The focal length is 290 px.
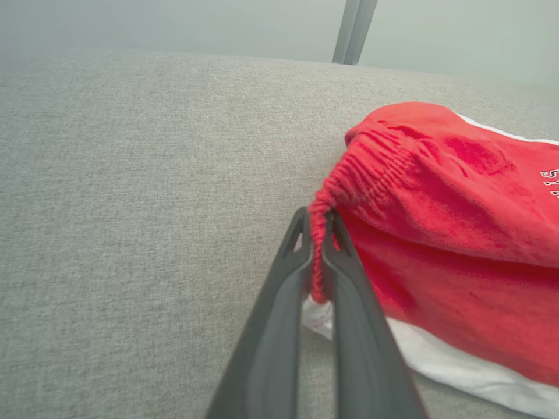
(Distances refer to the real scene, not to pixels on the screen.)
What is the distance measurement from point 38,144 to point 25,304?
115mm

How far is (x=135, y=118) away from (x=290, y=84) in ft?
0.497

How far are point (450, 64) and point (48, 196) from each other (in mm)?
868

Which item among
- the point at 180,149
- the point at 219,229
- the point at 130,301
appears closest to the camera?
the point at 130,301

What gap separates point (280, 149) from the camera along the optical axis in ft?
0.710

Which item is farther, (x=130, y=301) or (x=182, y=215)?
(x=182, y=215)

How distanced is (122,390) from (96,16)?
2.099 ft

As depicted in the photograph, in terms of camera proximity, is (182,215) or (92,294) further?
(182,215)

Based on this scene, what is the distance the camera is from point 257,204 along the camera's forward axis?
18.2 centimetres

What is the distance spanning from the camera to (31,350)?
126 millimetres

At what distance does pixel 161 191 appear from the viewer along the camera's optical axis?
181mm

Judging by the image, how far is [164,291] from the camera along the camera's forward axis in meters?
0.145

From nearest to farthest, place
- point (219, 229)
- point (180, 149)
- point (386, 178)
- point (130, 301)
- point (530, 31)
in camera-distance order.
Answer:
1. point (386, 178)
2. point (130, 301)
3. point (219, 229)
4. point (180, 149)
5. point (530, 31)

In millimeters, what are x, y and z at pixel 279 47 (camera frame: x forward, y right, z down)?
(601, 2, -352)

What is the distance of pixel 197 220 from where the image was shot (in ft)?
0.561

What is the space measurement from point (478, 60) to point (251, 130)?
0.798 meters

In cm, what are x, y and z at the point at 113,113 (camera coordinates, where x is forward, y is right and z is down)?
(22.6, -12.6, -7.4)

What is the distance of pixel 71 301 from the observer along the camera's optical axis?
13.9 centimetres

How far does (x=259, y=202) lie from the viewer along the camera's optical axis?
0.601 feet

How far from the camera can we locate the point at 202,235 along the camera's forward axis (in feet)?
0.541

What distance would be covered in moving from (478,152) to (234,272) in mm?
152

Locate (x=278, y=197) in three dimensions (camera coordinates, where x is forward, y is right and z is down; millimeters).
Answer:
(187, 0, -8)

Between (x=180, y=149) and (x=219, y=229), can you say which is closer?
(x=219, y=229)
